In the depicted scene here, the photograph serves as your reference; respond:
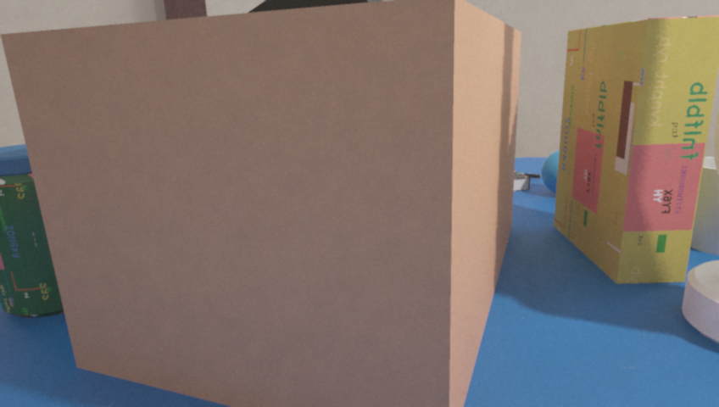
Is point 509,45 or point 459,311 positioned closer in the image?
point 459,311

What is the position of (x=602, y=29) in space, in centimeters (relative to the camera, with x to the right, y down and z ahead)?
(21.9, -15.7, 44.3)

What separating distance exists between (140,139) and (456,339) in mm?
197

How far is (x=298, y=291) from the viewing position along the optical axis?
255 mm

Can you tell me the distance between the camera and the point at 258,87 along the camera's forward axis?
0.756 ft

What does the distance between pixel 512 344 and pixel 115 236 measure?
27.2cm

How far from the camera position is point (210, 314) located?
0.282 meters

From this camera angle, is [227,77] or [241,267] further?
[241,267]

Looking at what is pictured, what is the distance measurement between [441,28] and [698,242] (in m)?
0.445

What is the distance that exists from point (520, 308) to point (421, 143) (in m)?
0.242

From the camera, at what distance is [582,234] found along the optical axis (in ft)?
1.644

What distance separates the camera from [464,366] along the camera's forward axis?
281mm

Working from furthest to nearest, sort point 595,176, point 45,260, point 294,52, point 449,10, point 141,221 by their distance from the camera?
point 595,176 → point 45,260 → point 141,221 → point 294,52 → point 449,10

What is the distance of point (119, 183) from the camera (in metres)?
0.280

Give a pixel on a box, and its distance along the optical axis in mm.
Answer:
(636, 142), 397 mm

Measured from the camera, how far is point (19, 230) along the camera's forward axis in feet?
1.272

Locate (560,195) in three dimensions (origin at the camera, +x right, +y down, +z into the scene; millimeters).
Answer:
(228, -9, 556)

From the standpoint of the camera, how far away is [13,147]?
1.387 feet
